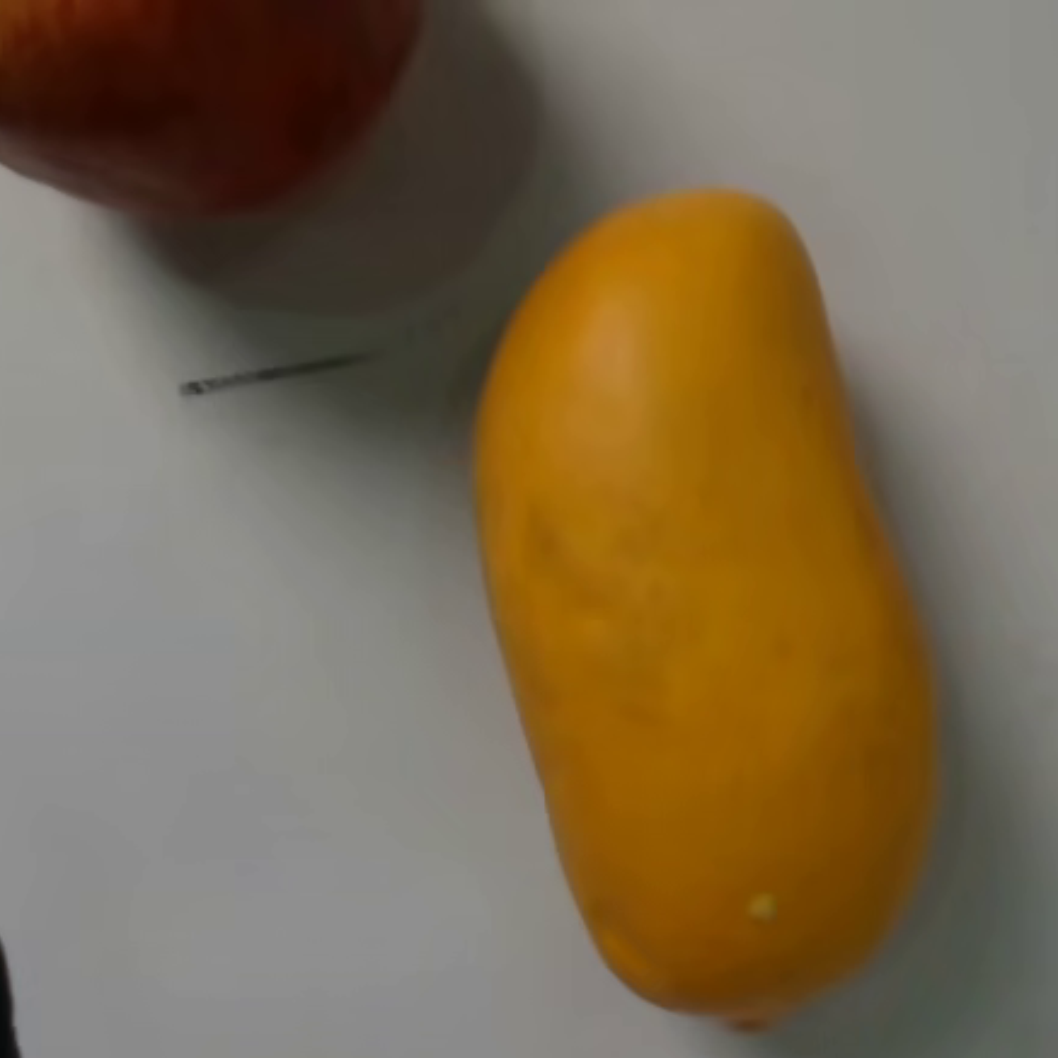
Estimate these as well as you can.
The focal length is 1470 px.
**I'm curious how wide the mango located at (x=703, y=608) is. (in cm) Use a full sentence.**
The mango located at (x=703, y=608) measures 6.0 cm across.

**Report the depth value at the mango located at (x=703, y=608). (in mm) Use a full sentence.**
From the lens, the mango located at (x=703, y=608) is about 204 mm away.

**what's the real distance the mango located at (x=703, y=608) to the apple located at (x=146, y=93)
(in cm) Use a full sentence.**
The segment joining the mango located at (x=703, y=608) and the apple located at (x=146, y=93) has a length of 10.0 cm.

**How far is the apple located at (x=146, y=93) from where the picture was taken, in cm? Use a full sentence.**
The apple located at (x=146, y=93) has a depth from the camera of 19.3 cm.

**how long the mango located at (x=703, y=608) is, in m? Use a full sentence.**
The longest visible dimension of the mango located at (x=703, y=608) is 0.118 m.

